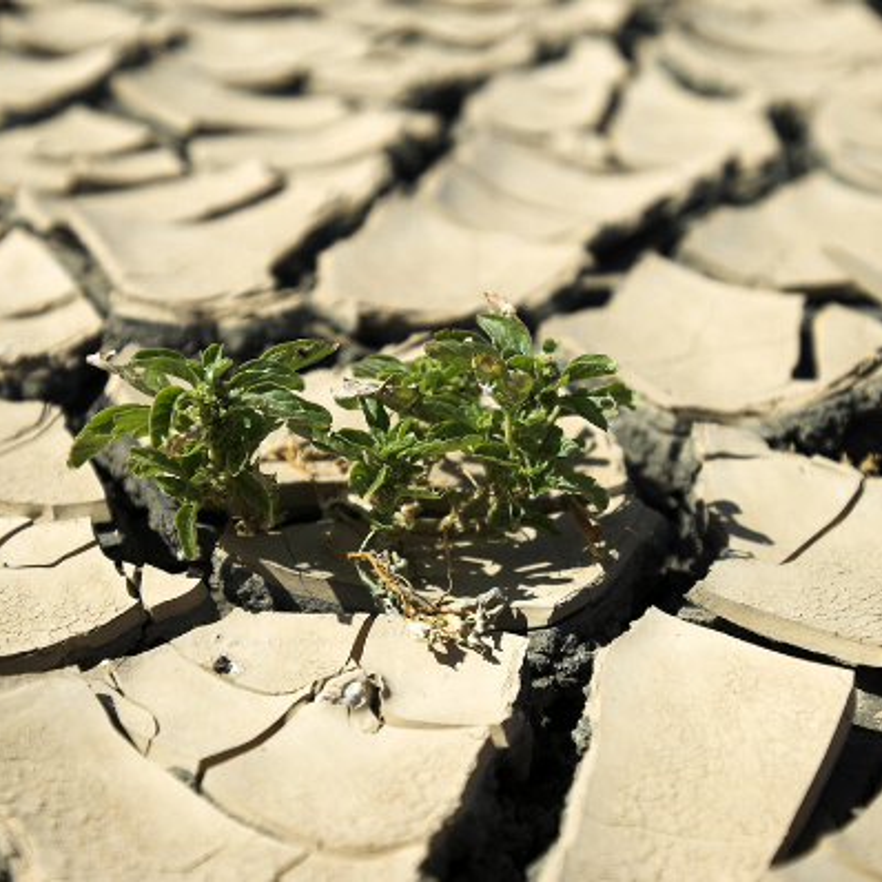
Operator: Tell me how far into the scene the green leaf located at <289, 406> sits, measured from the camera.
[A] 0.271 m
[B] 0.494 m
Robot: [B]
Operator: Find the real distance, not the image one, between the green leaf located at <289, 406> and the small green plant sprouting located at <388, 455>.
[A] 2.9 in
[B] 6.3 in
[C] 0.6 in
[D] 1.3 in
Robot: [D]
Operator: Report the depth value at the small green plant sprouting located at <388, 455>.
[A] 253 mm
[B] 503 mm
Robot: [B]
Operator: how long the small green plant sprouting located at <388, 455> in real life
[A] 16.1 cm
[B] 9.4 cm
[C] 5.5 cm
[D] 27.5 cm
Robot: [A]
